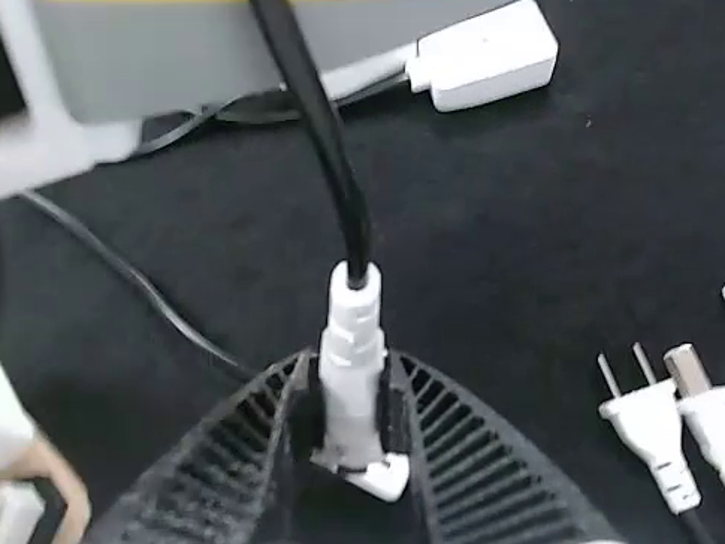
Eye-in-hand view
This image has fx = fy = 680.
[request] Pixel (531, 432) and pixel (168, 220): how much farther off is the second one, in meters?
[reply] approx. 0.034 meters
[request] How far into the scene is the white two-prong plug at (350, 413), counting from the camera, in meters?
[reply] approx. 0.123 meters
[request] depth from camera for pixel (395, 528)
Give it in meters.
[reply] approx. 0.215 meters
[request] Is it the case that pixel (343, 76) lies farther from the camera than pixel (30, 490)? Return a boolean.
[reply] true
[request] please estimate depth for pixel (700, 517)
Give it in meters.
[reply] approx. 0.211 meters
[request] Looking at this photo, what's the depth of pixel (595, 381), in meters?
[reply] approx. 0.226 meters
[request] how far away is the white two-prong plug at (350, 413) from pixel (595, 381)
Give it in meters.
[reply] approx. 0.131 meters
